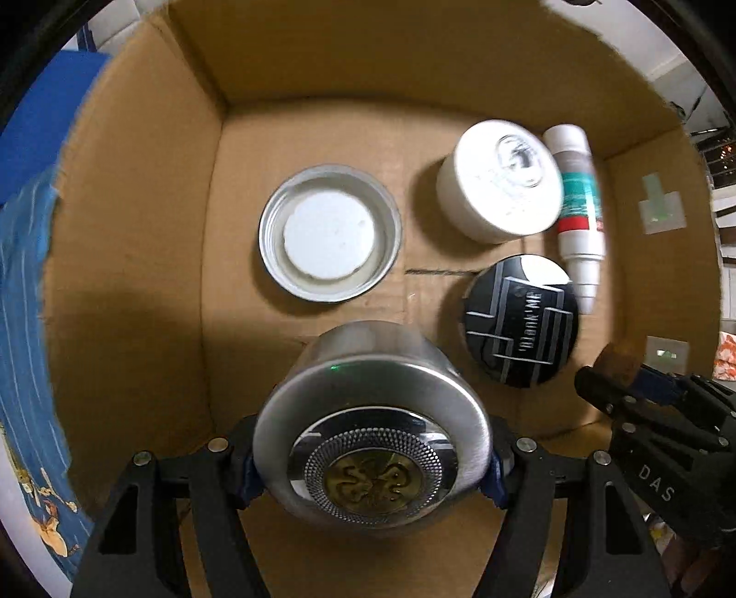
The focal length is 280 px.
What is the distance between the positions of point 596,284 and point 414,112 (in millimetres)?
161

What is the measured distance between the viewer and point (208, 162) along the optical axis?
128 millimetres

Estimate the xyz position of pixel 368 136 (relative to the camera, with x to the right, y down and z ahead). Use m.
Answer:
(-0.002, -0.104, 0.145)

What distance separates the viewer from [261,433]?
7.0cm

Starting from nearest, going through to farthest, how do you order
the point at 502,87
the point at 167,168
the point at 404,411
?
the point at 404,411 → the point at 167,168 → the point at 502,87

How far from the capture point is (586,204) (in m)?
0.130

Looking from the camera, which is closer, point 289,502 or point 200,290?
point 289,502

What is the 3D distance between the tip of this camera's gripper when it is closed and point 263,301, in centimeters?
7.2

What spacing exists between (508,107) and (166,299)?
0.758 feet

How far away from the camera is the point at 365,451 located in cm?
6.7

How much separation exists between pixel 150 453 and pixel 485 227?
0.172 metres

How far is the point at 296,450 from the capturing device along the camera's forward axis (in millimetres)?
68

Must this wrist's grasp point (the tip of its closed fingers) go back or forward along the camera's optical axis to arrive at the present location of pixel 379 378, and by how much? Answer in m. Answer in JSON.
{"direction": "back", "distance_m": 0.062}

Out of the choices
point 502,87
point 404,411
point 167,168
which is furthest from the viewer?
point 502,87

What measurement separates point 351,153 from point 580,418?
9.94 inches

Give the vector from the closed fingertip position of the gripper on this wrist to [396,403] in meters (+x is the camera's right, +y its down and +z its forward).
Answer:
(0.007, -0.012, -0.062)

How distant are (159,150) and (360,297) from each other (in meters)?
0.129

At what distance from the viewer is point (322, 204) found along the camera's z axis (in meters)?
0.122

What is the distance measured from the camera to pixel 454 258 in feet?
0.510

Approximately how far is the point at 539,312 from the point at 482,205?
0.213 ft

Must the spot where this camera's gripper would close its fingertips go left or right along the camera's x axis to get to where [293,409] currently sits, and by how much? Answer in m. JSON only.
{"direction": "left", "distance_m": 0.020}

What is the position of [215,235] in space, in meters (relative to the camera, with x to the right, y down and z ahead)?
(-0.088, -0.043, 0.139)

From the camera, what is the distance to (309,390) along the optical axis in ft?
0.227

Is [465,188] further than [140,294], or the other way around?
[465,188]

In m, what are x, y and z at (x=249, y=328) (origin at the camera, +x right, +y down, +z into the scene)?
(-0.067, 0.009, 0.145)

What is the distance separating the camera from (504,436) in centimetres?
8.1
